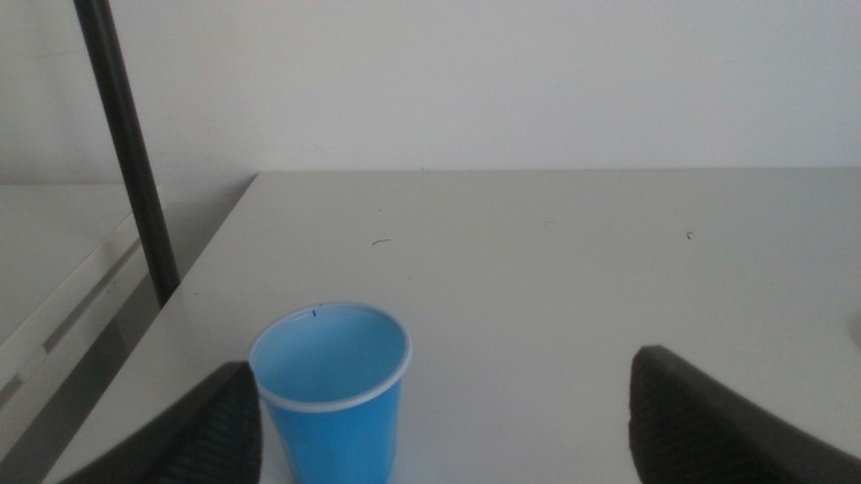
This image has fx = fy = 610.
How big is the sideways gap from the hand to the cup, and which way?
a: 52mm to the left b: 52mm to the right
a
